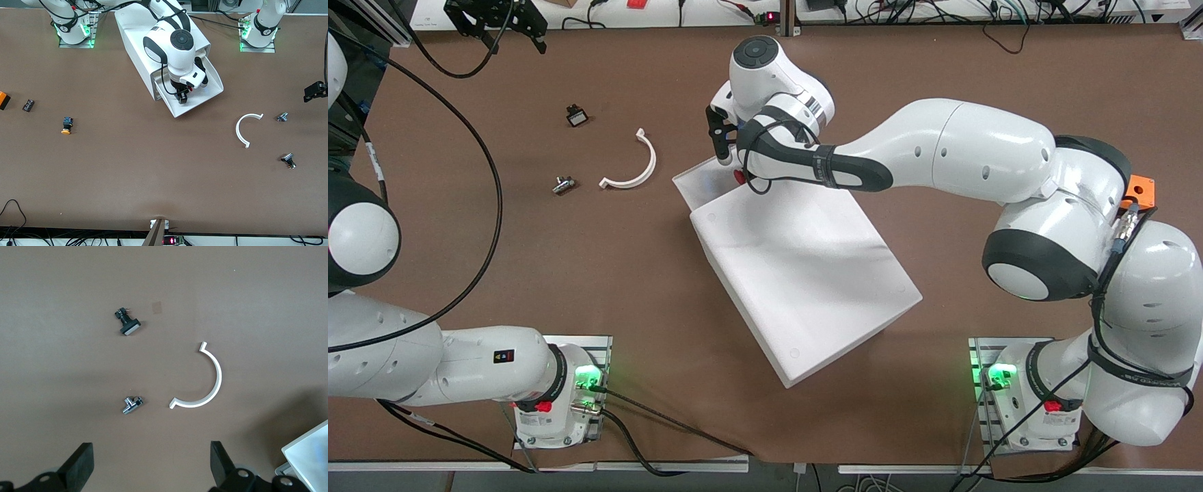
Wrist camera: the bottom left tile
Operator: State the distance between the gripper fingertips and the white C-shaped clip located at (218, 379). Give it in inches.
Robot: It's 15.3 inches.
